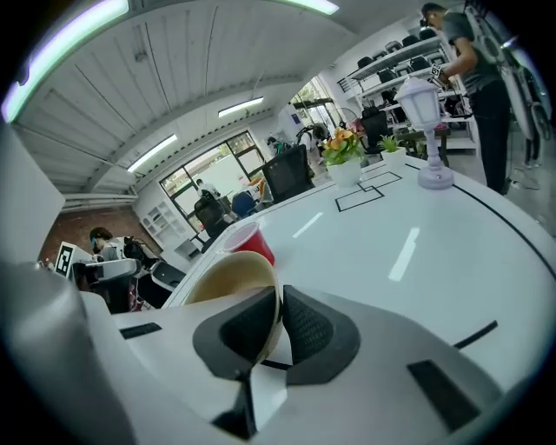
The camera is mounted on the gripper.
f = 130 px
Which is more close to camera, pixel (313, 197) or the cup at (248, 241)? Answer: Of the two, pixel (313, 197) and the cup at (248, 241), the one nearest the camera is the cup at (248, 241).
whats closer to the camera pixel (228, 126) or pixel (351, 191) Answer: Depth-wise, of pixel (228, 126) and pixel (351, 191), the nearer is pixel (351, 191).
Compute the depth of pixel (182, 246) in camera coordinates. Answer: In this image, the depth of pixel (182, 246) is roughly 3.47 metres.
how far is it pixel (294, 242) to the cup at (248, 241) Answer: The 3D distance between pixel (294, 242) and the cup at (248, 241) comes to 0.10 metres.
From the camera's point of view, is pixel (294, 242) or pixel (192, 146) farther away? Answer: Of pixel (192, 146) and pixel (294, 242), the one sitting further away is pixel (192, 146).
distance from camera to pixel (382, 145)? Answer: The depth of pixel (382, 145) is 0.26 metres.
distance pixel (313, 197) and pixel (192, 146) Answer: The straight-line distance between pixel (313, 197) and pixel (192, 146) is 4.52 metres.
